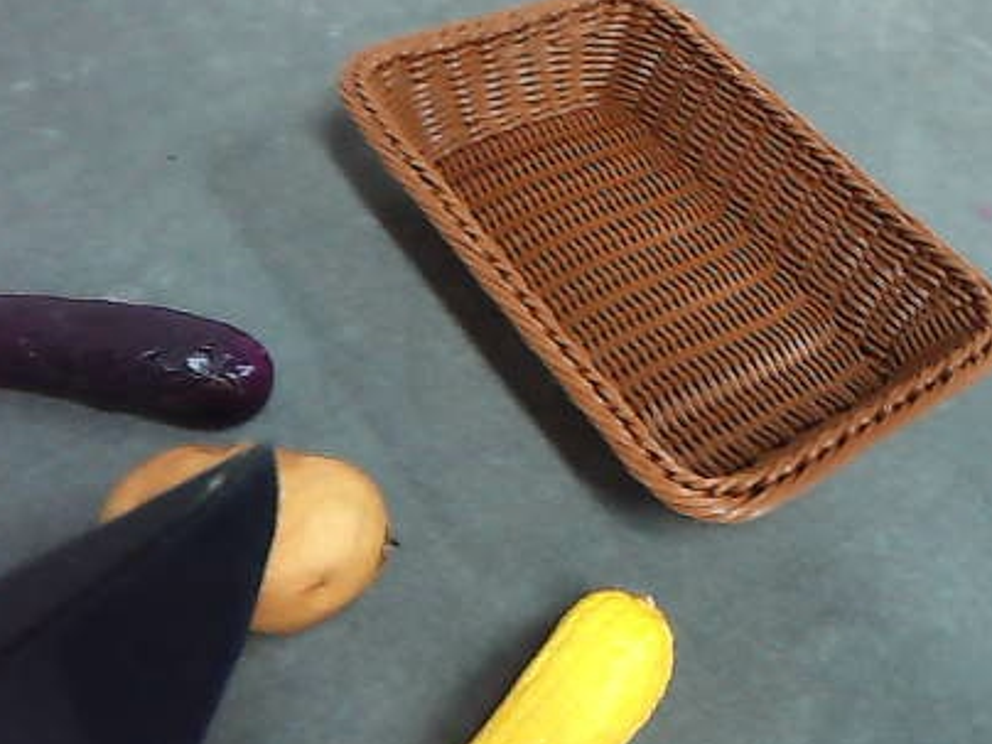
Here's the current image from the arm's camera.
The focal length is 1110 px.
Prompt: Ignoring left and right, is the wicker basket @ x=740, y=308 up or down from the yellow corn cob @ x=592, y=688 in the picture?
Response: Up

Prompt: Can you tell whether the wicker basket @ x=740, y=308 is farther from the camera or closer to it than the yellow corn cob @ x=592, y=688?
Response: Farther

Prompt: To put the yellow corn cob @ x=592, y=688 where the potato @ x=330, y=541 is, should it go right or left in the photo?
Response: Left

